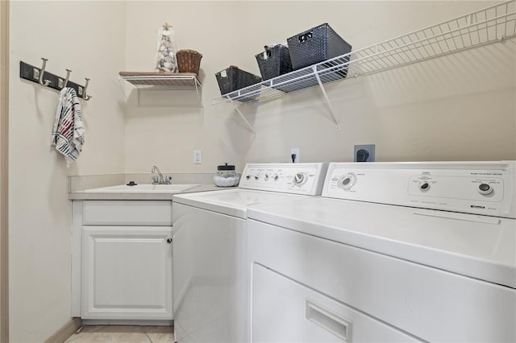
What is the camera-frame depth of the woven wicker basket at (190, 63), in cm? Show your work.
Opposite edges: (176, 57), (202, 57)
Real span across the view ≈ 21.9 cm
Span in the image = 202 − 176 = 26 px
Focal length ≈ 230 px
Depth = focal length × real span ÷ span in the image = 230 × 21.9 ÷ 26 = 193.7 cm
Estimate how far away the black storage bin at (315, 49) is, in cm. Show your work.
Opposite edges: (291, 65), (351, 46)
Real span across the view ≈ 33.5 cm
Span in the image = √((351 − 291)² + (65 − 46)²) = 63 px
Depth = focal length × real span ÷ span in the image = 230 × 33.5 ÷ 63 = 122.3 cm
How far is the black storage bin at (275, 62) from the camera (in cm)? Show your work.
Opposite edges: (258, 65), (289, 55)
Real span across the view ≈ 21.2 cm
Span in the image = √((289 − 258)² + (65 − 55)²) = 33 px
Depth = focal length × real span ÷ span in the image = 230 × 21.2 ÷ 33 = 147.8 cm
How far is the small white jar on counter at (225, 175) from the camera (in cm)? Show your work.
Opposite edges: (213, 177), (240, 177)
Real span across the view ≈ 20.7 cm
Span in the image = 240 − 213 = 27 px
Depth = focal length × real span ÷ span in the image = 230 × 20.7 ÷ 27 = 176.3 cm
